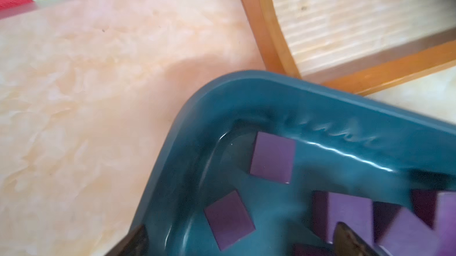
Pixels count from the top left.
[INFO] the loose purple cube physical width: 0.029 meters.
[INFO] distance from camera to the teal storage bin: 0.134 meters.
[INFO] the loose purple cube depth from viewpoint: 0.145 meters.
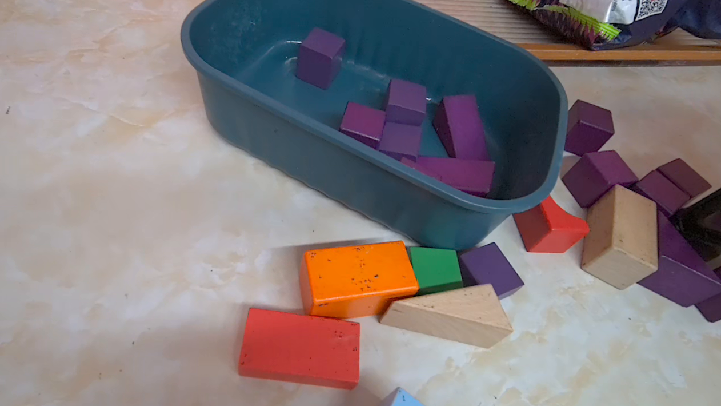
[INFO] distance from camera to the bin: 0.231 meters.
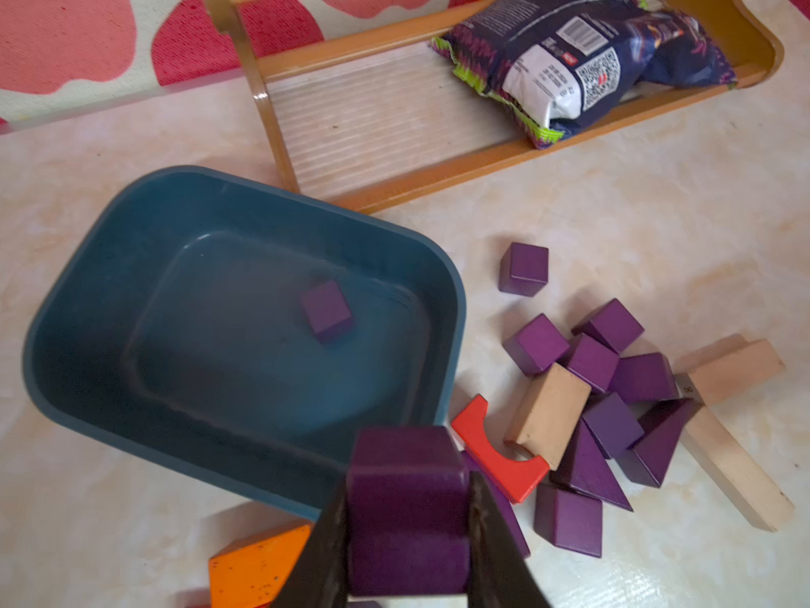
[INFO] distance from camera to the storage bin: 0.223 meters.
